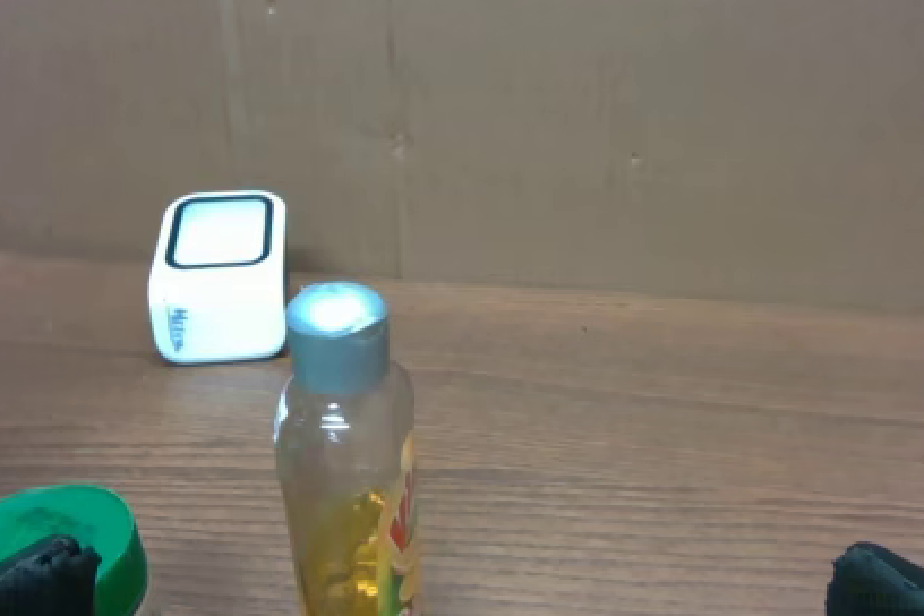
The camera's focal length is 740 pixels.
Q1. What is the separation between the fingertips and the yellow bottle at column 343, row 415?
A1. approximately 137 millimeters

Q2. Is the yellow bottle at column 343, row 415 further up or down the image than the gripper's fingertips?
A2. up

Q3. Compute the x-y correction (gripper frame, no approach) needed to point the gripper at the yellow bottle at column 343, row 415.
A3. left by 43 millimeters and down by 52 millimeters

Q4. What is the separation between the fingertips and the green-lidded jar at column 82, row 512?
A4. approximately 213 millimeters

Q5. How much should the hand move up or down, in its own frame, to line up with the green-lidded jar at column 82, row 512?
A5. down by 98 millimeters

